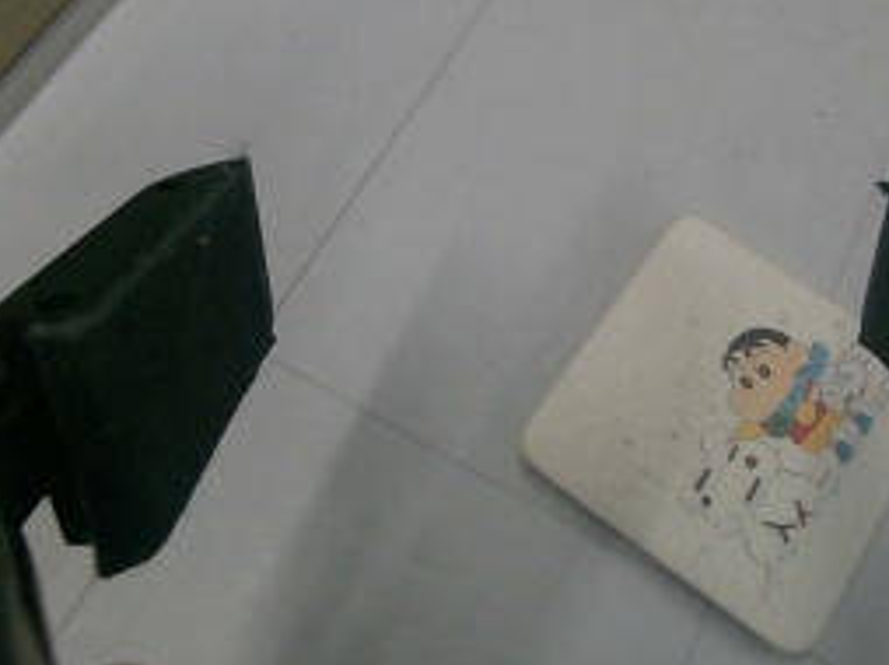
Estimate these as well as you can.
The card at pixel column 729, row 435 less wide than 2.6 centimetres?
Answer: no
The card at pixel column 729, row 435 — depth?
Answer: Its depth is about 5.4 inches.
